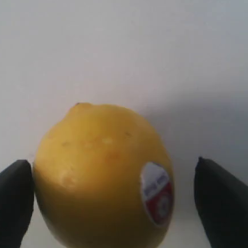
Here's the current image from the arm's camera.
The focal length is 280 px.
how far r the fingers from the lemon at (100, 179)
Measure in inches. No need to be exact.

1 inch

